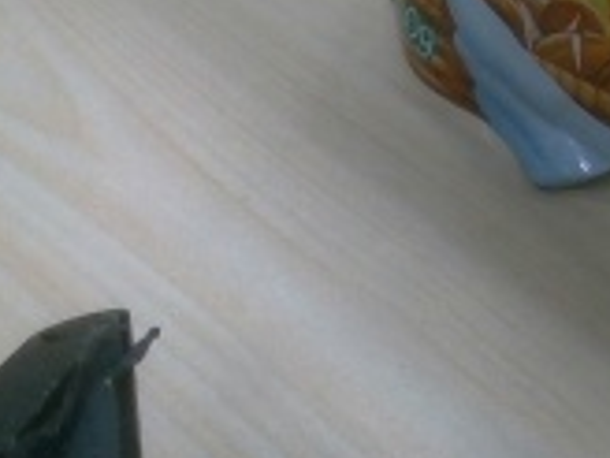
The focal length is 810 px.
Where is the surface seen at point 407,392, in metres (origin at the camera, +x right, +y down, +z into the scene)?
(0.017, 0.027, 0.132)

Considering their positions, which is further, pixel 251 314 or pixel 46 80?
pixel 46 80

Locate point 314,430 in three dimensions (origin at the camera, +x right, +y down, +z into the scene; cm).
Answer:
(0.2, 3.3, 12.9)

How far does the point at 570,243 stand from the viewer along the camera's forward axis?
0.147m

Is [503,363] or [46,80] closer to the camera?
[503,363]

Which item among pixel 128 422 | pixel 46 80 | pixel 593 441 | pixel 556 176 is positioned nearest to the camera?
pixel 128 422

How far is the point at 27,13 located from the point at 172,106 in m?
0.042

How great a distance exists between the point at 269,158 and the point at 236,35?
33 millimetres

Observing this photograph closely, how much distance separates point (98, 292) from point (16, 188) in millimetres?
29

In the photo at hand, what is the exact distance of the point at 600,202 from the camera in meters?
0.151

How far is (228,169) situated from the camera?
0.157m

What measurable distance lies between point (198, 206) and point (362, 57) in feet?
0.161

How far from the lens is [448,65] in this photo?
0.519 ft

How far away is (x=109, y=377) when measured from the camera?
84mm

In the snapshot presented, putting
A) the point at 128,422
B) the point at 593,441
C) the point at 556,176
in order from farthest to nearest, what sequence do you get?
1. the point at 556,176
2. the point at 593,441
3. the point at 128,422

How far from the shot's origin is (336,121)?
16.3 cm

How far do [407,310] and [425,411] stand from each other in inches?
0.73

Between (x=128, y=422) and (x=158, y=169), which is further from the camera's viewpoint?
(x=158, y=169)

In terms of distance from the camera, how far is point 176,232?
0.491 feet

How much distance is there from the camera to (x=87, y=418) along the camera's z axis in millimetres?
77

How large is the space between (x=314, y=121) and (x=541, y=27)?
49 millimetres

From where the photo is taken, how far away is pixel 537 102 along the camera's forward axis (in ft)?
0.472

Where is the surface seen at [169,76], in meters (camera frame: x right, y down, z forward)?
(-0.027, -0.031, 0.171)
